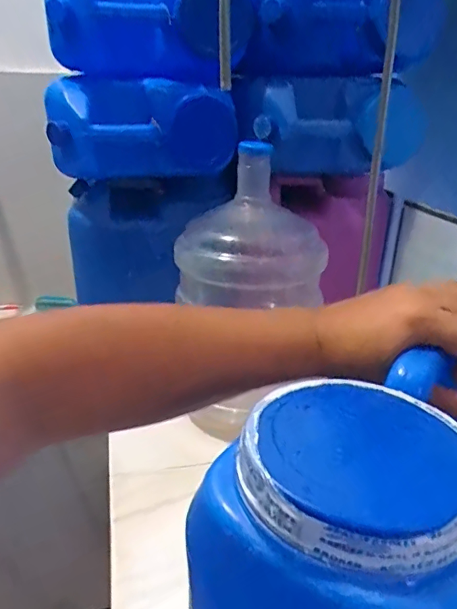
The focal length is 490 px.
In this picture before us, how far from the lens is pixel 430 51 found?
0.859m

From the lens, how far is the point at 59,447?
0.991m

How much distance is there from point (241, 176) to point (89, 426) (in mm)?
578

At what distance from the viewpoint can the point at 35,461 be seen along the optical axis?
98.6 centimetres

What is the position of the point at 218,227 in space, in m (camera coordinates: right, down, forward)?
(-0.016, -0.127, 0.841)

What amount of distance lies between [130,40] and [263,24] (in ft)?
0.725

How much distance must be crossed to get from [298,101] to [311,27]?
0.392 ft

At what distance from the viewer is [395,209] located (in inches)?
41.40

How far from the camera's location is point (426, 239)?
0.963 metres

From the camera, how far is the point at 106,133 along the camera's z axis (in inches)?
34.82

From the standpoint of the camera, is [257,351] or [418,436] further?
[257,351]

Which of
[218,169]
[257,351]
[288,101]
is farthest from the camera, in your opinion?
[218,169]

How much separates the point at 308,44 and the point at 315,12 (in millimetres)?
49

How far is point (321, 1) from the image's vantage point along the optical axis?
86.3 cm

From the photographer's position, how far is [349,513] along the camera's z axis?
7.91 inches

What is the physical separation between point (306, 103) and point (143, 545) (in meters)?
0.824

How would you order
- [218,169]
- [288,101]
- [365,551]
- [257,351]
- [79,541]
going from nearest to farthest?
[365,551]
[257,351]
[288,101]
[218,169]
[79,541]

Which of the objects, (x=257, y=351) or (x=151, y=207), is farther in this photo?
(x=151, y=207)

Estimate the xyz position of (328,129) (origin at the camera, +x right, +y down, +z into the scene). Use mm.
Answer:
(181, -315, 923)

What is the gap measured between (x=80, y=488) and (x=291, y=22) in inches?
38.98

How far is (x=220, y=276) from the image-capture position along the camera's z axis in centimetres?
79.9

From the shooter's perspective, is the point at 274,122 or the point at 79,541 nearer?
the point at 274,122

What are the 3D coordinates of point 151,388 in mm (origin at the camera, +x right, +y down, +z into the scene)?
(-53, 59, 340)
